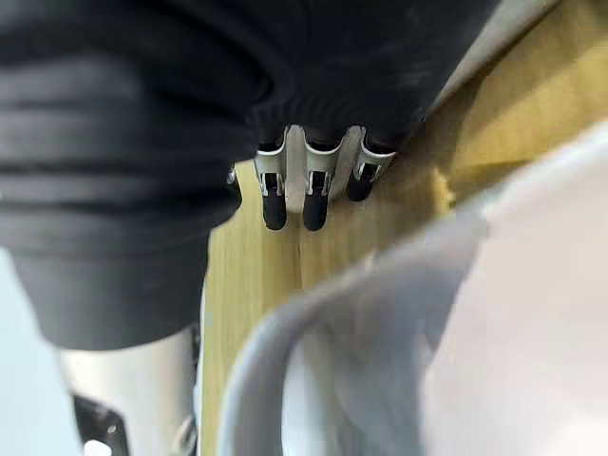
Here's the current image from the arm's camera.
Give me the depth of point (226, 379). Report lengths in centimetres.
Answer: 19.3 cm
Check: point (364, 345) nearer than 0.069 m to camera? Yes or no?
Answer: no
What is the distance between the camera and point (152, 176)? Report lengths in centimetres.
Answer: 4.4 cm
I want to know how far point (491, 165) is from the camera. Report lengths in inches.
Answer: 3.3 in
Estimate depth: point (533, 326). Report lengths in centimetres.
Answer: 7.7 cm
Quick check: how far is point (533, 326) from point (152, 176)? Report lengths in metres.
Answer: 0.098 m
